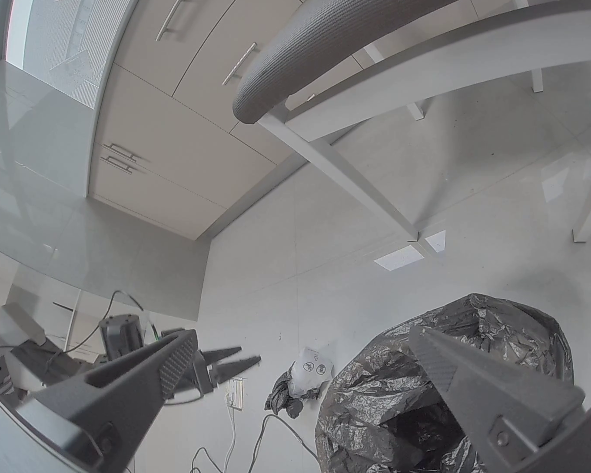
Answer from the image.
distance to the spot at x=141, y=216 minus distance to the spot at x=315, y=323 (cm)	49.7
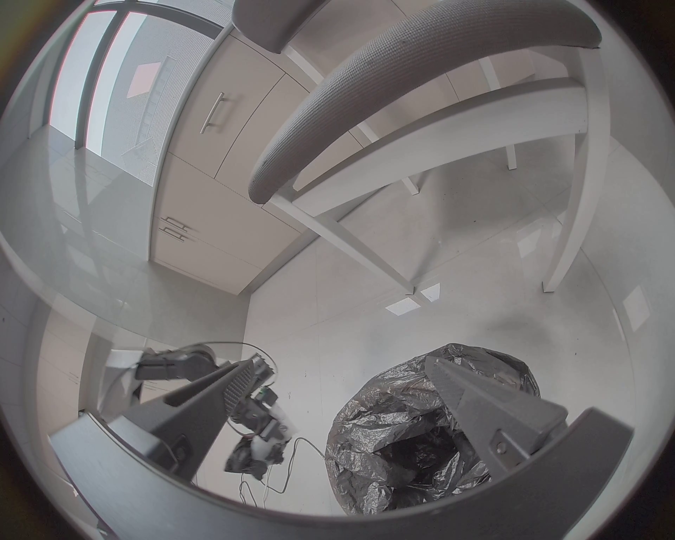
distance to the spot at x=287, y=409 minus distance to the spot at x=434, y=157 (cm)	47.0
